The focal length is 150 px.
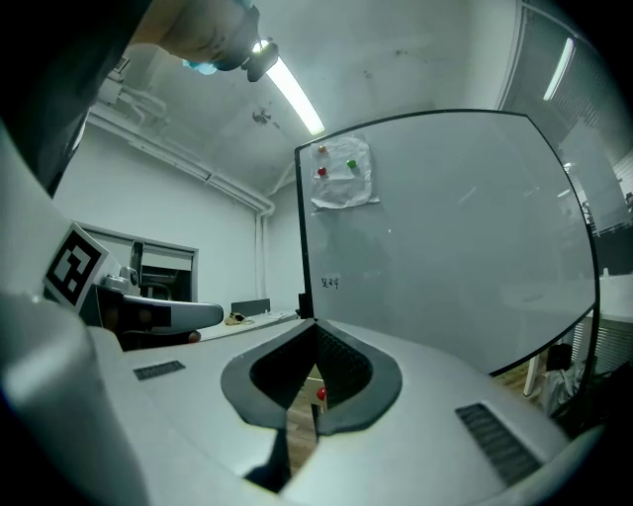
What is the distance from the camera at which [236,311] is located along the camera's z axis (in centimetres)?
198.8

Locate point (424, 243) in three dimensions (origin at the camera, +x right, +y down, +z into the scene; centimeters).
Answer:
(27.3, -1.5, 33.2)

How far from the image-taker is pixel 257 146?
2266mm

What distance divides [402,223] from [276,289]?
2.68m

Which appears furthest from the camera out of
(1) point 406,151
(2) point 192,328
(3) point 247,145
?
(3) point 247,145

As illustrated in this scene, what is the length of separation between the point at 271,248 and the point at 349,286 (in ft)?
9.01

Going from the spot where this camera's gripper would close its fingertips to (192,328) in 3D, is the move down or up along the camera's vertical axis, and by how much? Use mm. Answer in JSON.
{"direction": "down", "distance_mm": 24}

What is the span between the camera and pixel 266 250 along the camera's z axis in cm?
292.8

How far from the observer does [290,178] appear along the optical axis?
295.3 cm

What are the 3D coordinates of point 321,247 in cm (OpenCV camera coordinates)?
(1.5, -0.6, 43.3)

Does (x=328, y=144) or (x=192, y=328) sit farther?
(x=328, y=144)

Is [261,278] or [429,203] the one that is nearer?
[429,203]

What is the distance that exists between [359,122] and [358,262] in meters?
2.81

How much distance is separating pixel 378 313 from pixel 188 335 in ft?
1.24

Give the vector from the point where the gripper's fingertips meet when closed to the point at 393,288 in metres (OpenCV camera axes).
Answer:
(0.197, 0.043, 0.238)

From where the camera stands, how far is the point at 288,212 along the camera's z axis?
2940mm

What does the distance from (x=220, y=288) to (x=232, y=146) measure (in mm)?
2387

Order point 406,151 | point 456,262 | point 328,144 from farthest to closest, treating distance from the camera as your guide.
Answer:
point 328,144 → point 406,151 → point 456,262

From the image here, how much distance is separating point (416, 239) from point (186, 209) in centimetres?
262.6

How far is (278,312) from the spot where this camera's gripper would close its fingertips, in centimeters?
265.2

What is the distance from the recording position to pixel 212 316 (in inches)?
5.22

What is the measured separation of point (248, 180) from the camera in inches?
110.78

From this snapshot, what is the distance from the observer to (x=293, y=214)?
2.88 m

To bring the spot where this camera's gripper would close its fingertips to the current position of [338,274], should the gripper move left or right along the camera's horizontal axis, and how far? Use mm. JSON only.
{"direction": "right", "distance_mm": 67}

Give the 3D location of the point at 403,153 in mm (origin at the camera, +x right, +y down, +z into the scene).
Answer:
(270, -301, 384)

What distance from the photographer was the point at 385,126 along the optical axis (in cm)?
42.1
